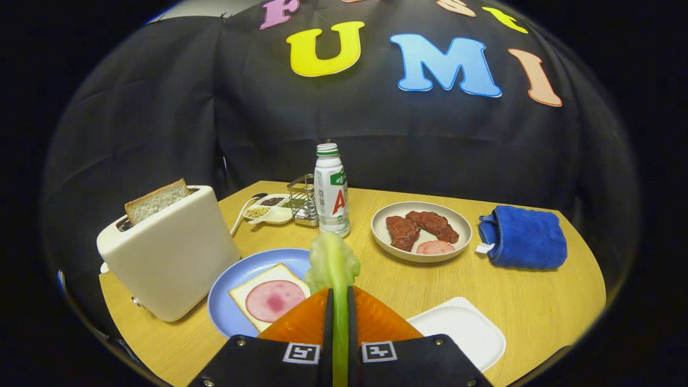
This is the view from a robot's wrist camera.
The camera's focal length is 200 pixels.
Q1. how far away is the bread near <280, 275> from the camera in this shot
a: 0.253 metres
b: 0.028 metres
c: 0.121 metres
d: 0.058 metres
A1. a: 0.253 metres

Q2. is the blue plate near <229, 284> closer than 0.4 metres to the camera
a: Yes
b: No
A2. a: Yes

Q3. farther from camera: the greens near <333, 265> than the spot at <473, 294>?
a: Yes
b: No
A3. b: No

